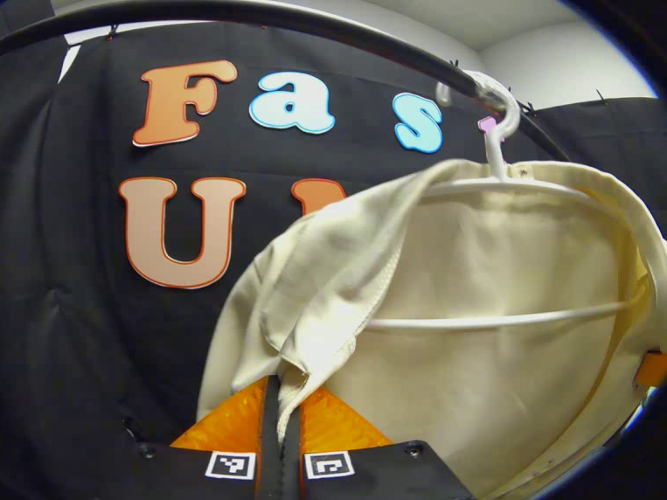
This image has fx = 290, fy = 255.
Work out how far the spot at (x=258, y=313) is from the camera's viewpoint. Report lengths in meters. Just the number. 0.159
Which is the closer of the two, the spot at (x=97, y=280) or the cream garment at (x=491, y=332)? cream garment at (x=491, y=332)
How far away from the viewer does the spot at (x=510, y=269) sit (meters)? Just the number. 0.150
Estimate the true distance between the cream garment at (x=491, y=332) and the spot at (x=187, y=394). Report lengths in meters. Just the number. 0.908
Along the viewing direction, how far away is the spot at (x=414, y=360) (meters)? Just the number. 0.164
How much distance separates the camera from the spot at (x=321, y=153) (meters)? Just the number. 0.720
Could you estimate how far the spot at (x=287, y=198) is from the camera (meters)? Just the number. 0.691
